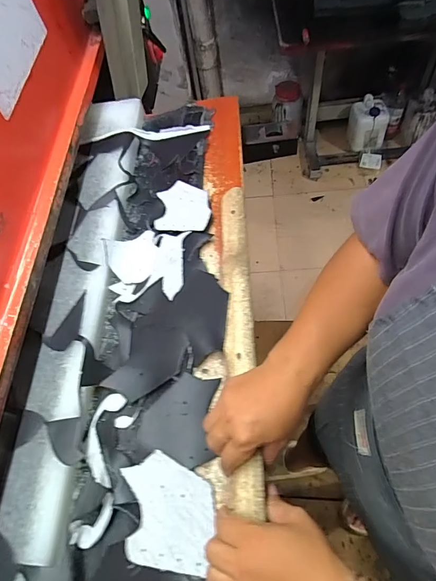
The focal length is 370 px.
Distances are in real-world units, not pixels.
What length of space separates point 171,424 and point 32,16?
2.174ft

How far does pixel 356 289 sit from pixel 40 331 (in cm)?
42.8

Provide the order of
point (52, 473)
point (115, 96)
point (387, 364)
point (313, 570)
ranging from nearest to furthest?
point (387, 364), point (313, 570), point (52, 473), point (115, 96)

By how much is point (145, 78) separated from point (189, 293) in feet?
2.329

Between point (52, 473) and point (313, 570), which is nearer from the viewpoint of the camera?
point (313, 570)

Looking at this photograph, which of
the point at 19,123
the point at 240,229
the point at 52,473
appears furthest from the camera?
the point at 19,123

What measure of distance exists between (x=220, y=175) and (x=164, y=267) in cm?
21.5

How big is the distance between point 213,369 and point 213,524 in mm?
171

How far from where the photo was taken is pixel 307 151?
202.8cm

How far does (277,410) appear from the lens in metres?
0.355

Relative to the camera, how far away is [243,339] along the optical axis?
461 mm

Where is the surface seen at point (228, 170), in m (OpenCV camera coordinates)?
(0.021, -0.220, 0.666)

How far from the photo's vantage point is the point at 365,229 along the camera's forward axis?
0.369 m

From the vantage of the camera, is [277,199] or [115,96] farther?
[277,199]

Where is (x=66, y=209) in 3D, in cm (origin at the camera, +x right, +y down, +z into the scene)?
(-26.5, -14.2, 64.5)

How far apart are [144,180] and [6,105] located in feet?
0.836

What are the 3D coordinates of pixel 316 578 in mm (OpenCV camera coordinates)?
(80, 233, 297)

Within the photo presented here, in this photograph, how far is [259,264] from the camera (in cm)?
176.6

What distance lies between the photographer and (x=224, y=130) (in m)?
0.722

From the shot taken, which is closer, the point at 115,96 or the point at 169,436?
the point at 169,436

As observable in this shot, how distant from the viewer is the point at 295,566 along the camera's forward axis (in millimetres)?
304

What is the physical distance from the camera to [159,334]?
20.68 inches

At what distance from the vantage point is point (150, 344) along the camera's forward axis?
52.4cm
